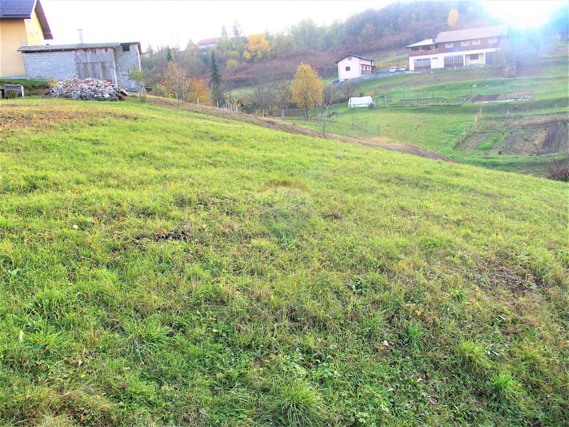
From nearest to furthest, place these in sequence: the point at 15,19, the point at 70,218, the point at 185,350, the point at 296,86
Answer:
the point at 185,350 → the point at 70,218 → the point at 15,19 → the point at 296,86

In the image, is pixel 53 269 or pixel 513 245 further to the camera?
pixel 513 245

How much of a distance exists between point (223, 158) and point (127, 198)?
10.7 feet

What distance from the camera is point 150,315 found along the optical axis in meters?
2.87

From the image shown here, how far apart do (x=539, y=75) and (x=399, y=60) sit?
30859 mm

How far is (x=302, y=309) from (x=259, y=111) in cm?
3755

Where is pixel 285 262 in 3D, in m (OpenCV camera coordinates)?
(0.01, 0.57, 3.82)

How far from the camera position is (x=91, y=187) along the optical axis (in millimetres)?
4848

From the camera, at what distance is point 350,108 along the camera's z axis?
41.6 m

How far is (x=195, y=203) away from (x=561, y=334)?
4.64m

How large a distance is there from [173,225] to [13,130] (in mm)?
5562

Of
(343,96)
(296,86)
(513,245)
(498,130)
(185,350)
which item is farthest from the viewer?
(343,96)

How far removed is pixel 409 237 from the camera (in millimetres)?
4668

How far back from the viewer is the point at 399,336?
318cm

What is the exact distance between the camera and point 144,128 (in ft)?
29.7

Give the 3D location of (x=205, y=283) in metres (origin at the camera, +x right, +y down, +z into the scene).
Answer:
(-0.79, 0.70, 3.30)

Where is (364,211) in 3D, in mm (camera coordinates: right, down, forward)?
(1322, -35, 5438)

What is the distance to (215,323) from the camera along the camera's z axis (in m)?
2.93

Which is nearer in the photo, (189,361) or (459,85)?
(189,361)

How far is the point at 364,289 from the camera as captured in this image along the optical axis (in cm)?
360

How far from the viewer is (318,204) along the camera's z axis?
18.0 ft

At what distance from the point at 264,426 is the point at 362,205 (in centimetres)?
409

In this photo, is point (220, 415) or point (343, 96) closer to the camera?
point (220, 415)
